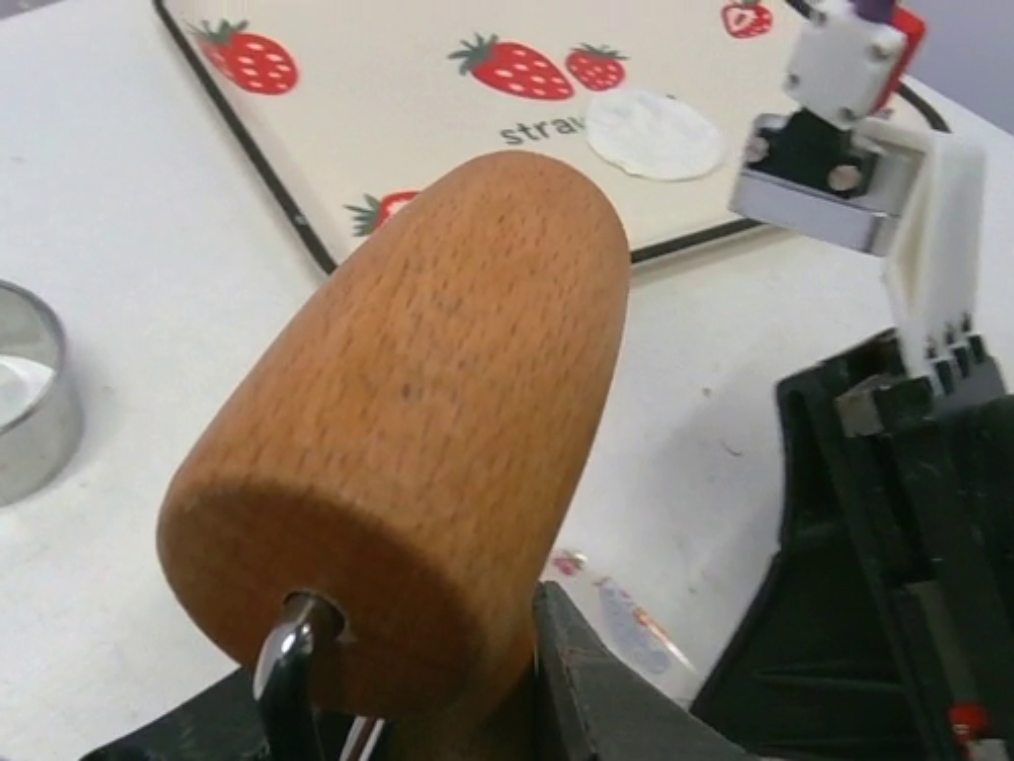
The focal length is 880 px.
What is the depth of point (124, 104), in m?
0.391
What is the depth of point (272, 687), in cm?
7.1
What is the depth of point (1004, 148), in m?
0.488
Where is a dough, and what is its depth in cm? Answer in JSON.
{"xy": [656, 140], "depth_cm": 43.1}
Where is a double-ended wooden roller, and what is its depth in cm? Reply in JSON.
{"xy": [377, 476], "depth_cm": 6.8}
